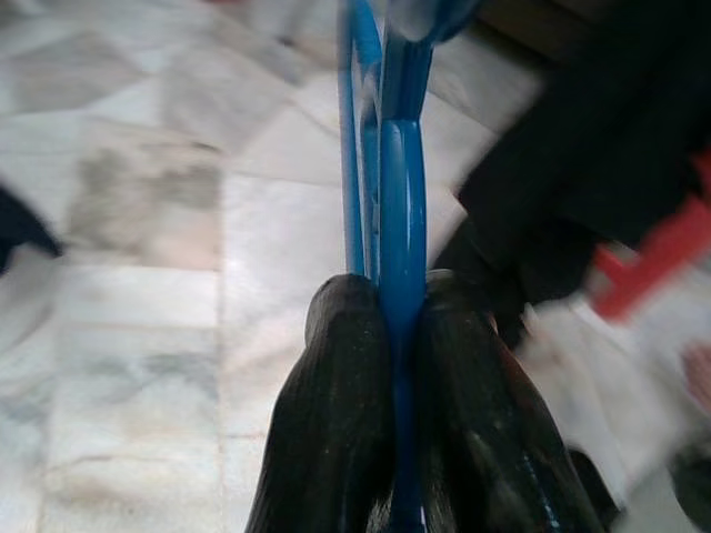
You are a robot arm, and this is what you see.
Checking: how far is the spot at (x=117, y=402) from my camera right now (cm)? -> 75.4 cm
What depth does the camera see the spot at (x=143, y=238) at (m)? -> 0.882 m
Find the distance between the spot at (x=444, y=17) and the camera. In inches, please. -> 2.4 in
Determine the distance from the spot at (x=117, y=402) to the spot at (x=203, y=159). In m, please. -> 0.509 m
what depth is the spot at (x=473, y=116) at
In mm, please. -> 1012 mm
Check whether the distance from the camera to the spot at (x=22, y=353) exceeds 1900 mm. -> no
